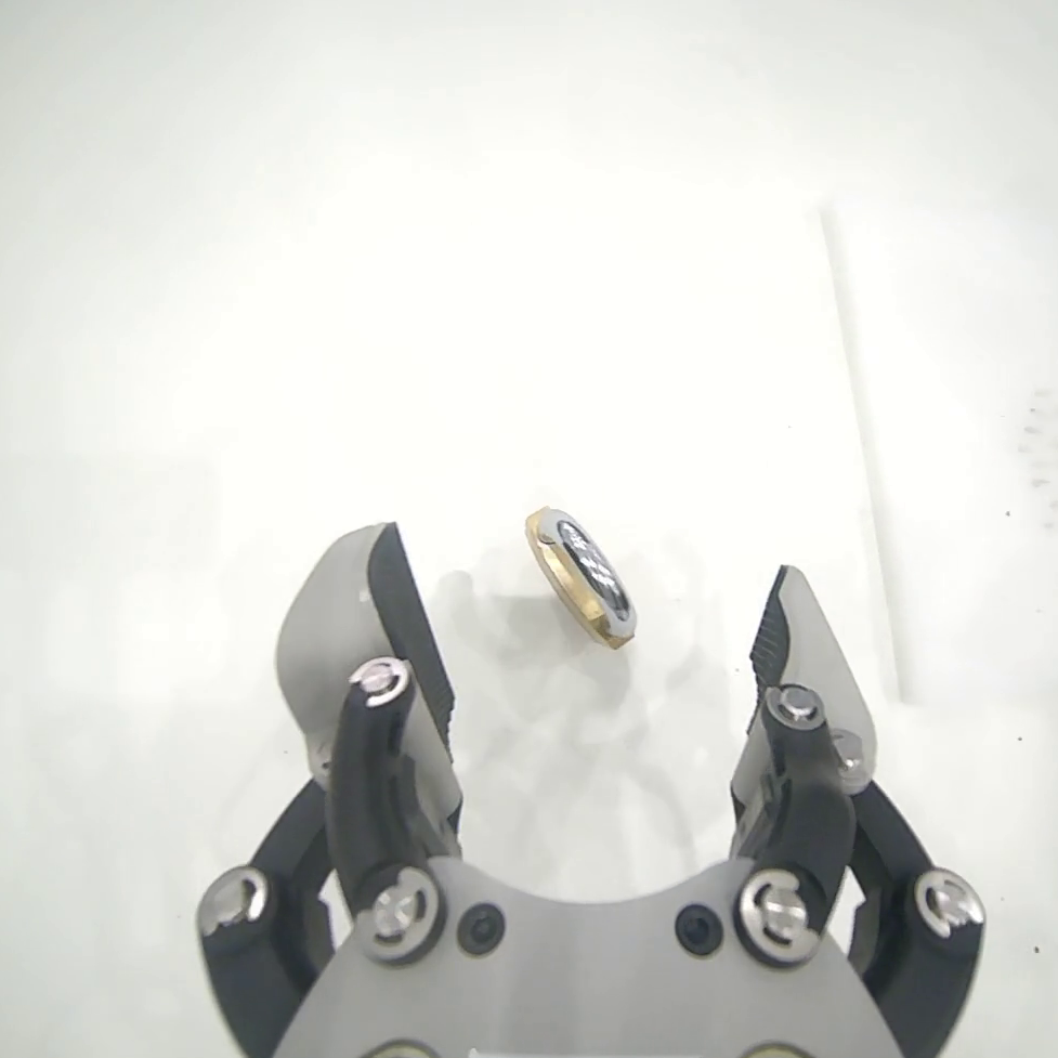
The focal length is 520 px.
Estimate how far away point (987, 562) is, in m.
0.196
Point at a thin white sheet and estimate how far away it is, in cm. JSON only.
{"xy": [1011, 323], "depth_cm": 20.4}
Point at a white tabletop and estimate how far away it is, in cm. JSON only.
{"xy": [249, 271], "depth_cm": 16.9}
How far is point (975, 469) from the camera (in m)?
0.197
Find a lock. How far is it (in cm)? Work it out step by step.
Location: (582, 591)
Edges: (537, 511), (627, 641)
Apparent span = sqrt((627 - 537)^2 + (641 - 511)^2) = 158 px
Actual span ≈ 4.5 cm
Distance = focal length * actual span / apparent span = 520 * 4.5 / 158 = 14.8 cm
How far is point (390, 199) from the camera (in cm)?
17.7
